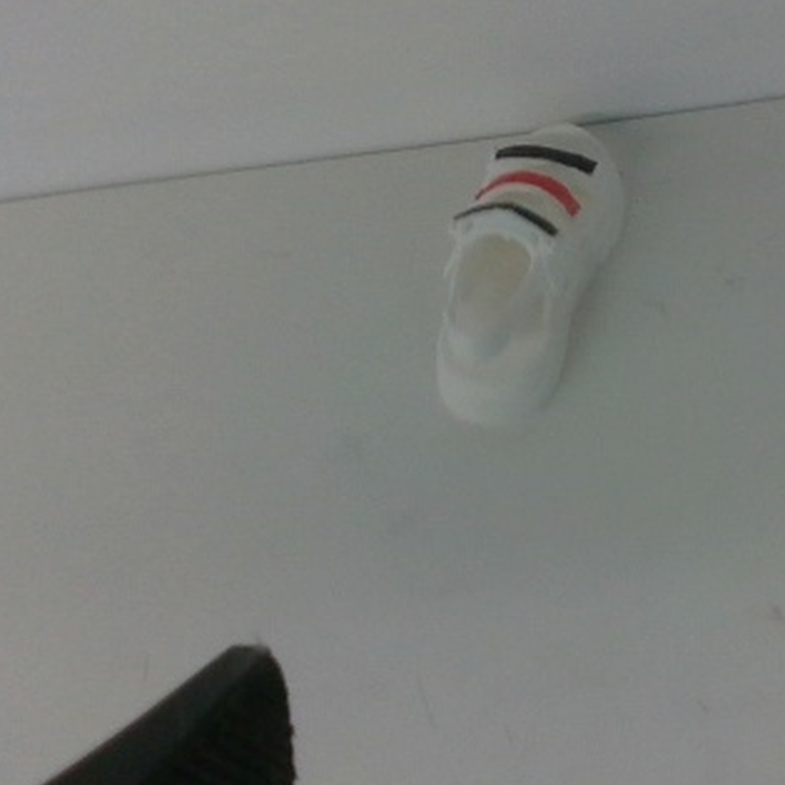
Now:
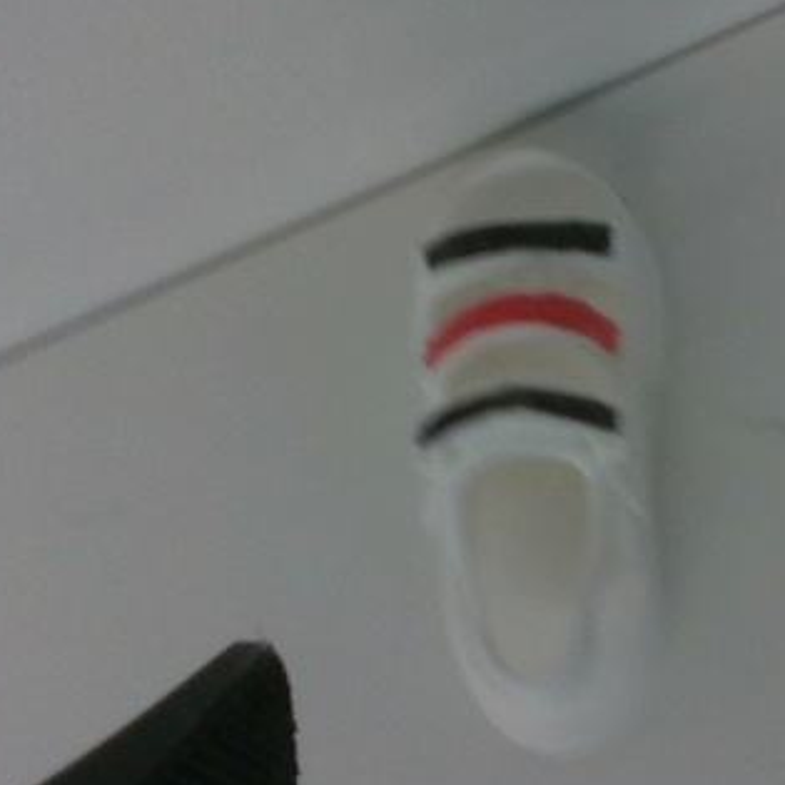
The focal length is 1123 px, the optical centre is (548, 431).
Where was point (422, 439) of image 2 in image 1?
[456, 217]
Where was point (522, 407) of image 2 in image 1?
[511, 211]
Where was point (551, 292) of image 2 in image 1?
[553, 179]
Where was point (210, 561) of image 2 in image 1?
[332, 299]
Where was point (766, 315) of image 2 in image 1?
[677, 254]
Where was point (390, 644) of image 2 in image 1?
[410, 362]
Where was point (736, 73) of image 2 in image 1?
[711, 133]
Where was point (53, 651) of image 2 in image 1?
[232, 321]
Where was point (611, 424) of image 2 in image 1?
[553, 234]
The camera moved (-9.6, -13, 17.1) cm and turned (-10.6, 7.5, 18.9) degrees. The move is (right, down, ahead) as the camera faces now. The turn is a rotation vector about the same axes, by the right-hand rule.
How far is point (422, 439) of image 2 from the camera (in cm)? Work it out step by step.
Match in image 1: (456, 217)
Lens distortion: small
Without the rotation = (456, 217) rotated by (10.6, -7.5, -18.9) degrees = (193, 58)
Disparity in y = 58 − 439 = -381 px
Pixels from centre = 58 − 431 = -373 px
Depth = (focal length × move down − pixels from centre × move ahead) / disparity = (1123 × (-13) − (-373) × 17.1) / (-381) = (-14599 − (-6378.3)) / (-381) = -8220.7 / (-381) = 21.6 cm
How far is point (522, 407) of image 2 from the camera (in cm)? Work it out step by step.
Match in image 1: (511, 211)
Lens distortion: small
Without the rotation = (511, 211) rotated by (10.6, -7.5, -18.9) degrees = (248, 33)
Disparity in y = 33 − 407 = -374 px
Pixels from centre = 33 − 431 = -398 px
Depth = (focal length × move down − pixels from centre × move ahead) / disparity = (1123 × (-13) − (-398) × 17.1) / (-374) = (-14599 − (-6805.8)) / (-374) = -7793.2 / (-374) = 20.8 cm
